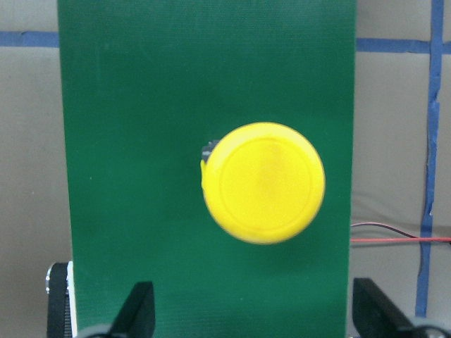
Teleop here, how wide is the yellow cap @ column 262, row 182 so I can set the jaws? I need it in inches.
around 2.0 inches
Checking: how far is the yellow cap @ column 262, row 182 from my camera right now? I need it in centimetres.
around 13.5 centimetres
